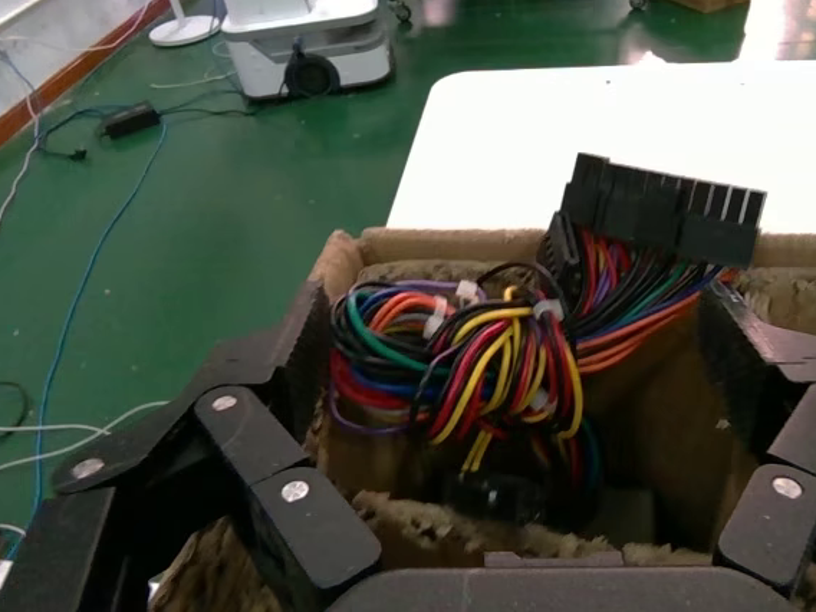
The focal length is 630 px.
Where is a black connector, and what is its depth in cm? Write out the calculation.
Pixel: (138, 117)
Edges: (101, 129), (157, 111)
Apparent span = √((157 - 101)² + (129 - 111)²) = 59 px
True span ≈ 21.7 cm
Depth = focal length × true span / apparent span = 630 × 21.7 / 59 = 231.7 cm
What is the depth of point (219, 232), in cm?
192.3
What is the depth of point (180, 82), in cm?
273.0
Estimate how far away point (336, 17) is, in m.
2.231
